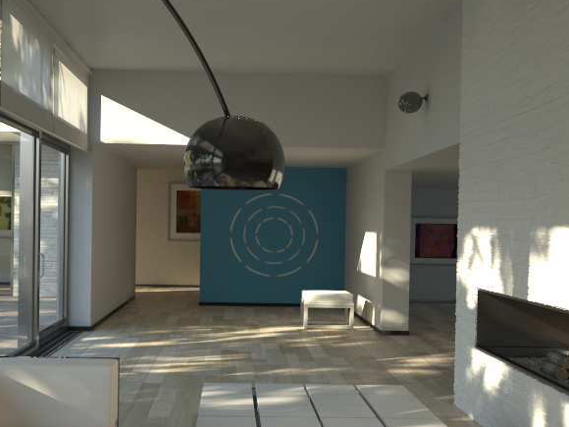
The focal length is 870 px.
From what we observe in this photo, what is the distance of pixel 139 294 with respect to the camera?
1537cm

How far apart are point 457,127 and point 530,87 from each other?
7.11ft

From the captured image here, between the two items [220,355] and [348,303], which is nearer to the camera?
[220,355]

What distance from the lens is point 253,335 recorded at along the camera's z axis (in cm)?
1003

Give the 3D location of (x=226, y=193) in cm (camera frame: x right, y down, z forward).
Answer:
(-92, -31, 1364)

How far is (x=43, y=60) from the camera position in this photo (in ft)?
25.3

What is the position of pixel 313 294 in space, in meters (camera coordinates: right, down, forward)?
(0.36, 1.01, 10.77)

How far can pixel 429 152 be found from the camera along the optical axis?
8.03 meters

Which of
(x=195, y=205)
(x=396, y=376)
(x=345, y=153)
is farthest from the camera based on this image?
(x=195, y=205)

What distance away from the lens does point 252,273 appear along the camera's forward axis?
44.8 ft

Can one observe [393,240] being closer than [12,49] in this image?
No

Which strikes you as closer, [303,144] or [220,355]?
[220,355]

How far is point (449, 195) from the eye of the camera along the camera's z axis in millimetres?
14953

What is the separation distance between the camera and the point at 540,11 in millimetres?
4758

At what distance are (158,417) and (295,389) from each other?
107 cm

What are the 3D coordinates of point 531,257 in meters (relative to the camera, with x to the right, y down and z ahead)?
(1.34, 0.24, 4.78)

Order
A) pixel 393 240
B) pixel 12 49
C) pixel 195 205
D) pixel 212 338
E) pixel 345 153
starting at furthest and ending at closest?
pixel 195 205 > pixel 345 153 > pixel 393 240 > pixel 212 338 > pixel 12 49

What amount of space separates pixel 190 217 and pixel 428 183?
5.91 metres

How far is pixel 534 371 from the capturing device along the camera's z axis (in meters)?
4.81

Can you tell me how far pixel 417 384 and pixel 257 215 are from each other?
689cm

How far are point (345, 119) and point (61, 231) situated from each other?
11.6 feet

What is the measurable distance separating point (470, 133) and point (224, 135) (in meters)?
4.05

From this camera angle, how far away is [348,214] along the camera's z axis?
13.4m
